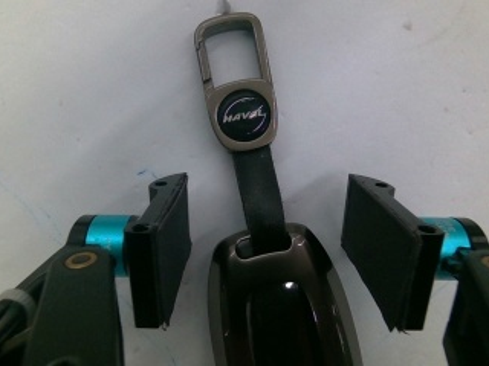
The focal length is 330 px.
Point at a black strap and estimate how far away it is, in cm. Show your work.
Position in the image: (254, 160)
Endpoints: (251, 151), (272, 250)
Size in the image = sqrt((272 - 251)^2 + (250 - 151)^2) = 101 px
Real size ≈ 2.9 cm
Depth = focal length * real size / size in the image = 330 * 2.9 / 101 = 9.5 cm
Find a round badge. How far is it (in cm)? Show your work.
Position in the image: (243, 110)
Endpoints: (226, 97), (261, 133)
Size in the image = sqrt((261 - 226)^2 + (133 - 97)^2) = 50 px
Real size ≈ 1.5 cm
Depth = focal length * real size / size in the image = 330 * 1.5 / 50 = 9.9 cm
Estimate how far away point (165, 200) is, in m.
0.079
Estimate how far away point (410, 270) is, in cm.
6.4
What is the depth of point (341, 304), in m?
0.090
